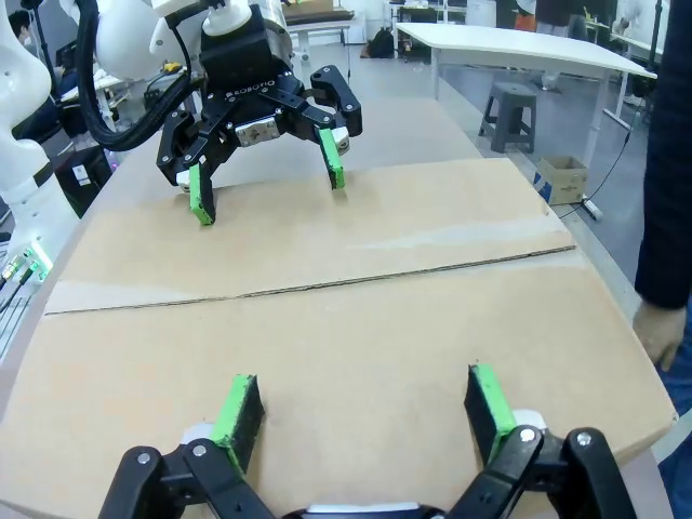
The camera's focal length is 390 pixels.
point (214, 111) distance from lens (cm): 27.7
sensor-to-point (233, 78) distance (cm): 27.5
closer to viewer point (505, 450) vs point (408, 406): point (505, 450)
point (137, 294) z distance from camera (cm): 19.7
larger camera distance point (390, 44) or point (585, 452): point (390, 44)
